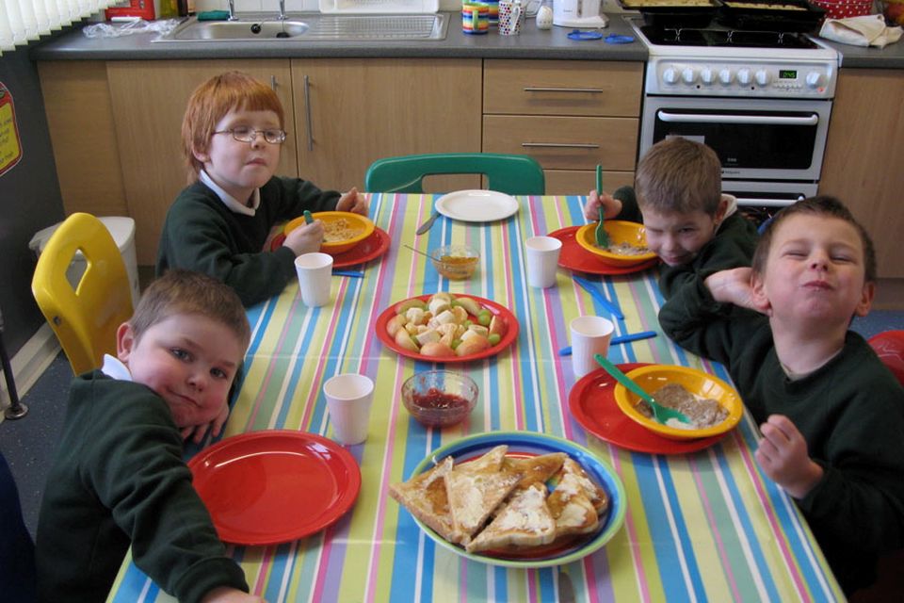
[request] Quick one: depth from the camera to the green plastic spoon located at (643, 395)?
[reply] 1.82 metres
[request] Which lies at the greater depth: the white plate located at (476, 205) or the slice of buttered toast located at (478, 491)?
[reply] the white plate
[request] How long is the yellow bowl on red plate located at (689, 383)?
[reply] 0.18 metres
